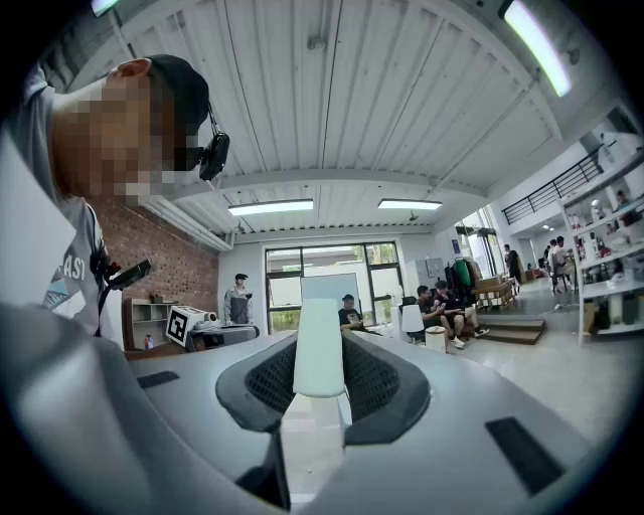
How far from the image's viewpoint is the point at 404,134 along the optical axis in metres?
1.33

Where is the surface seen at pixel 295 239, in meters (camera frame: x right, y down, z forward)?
(-0.685, -0.388, 3.665)

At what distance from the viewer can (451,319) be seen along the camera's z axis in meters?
2.14

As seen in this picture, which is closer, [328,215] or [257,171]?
[257,171]

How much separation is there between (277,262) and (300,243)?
0.74 meters

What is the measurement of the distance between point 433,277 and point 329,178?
3.27 metres

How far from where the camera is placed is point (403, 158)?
1.68 metres

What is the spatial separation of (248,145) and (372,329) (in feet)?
12.88

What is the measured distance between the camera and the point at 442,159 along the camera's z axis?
5.323 feet

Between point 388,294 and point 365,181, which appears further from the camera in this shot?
point 388,294

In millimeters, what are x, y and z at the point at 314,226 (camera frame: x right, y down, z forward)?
(-211, -683, 3539)

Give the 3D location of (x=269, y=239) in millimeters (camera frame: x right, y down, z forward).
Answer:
(-1275, -374, 3456)

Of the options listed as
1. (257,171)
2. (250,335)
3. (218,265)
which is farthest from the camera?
(218,265)

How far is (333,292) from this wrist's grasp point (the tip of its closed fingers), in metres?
3.05

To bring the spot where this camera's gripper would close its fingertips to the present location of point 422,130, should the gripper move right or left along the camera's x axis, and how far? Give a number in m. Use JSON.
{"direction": "right", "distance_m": 1.115}

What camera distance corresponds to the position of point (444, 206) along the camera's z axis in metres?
2.90

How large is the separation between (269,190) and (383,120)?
1774mm

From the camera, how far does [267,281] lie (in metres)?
3.56

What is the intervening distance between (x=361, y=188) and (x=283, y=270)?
2.57 meters

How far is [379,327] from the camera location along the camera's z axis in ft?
10.18

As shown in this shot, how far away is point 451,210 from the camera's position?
10.106ft

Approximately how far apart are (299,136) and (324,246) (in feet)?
9.15

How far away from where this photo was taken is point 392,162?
1.77 metres

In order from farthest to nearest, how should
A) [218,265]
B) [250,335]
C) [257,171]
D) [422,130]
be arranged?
[218,265], [257,171], [422,130], [250,335]

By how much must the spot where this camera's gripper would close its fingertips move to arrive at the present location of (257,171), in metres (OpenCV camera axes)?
(-0.851, -1.145, 1.628)

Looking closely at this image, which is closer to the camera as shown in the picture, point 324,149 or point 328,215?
point 324,149

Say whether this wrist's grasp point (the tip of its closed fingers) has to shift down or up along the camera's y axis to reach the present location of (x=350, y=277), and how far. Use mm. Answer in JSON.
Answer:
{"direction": "down", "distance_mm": 401}
